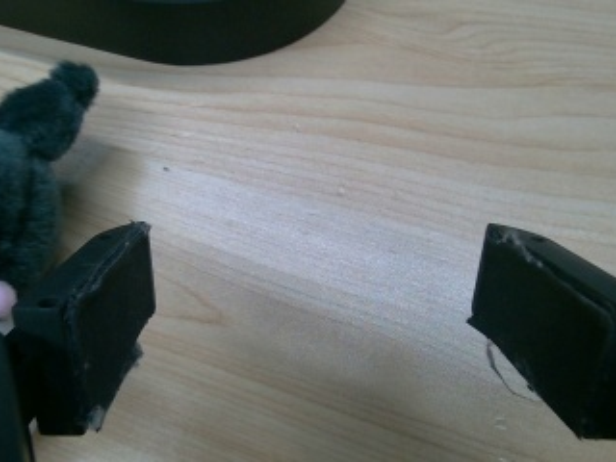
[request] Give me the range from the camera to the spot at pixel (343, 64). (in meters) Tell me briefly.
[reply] Estimated at 0.180 m.
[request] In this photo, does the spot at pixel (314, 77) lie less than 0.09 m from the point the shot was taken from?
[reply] no
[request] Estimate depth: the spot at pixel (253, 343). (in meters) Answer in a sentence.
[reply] It's roughly 0.129 m from the lens.
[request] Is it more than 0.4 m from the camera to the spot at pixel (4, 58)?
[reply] no
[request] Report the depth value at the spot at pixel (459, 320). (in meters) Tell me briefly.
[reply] About 0.135 m.
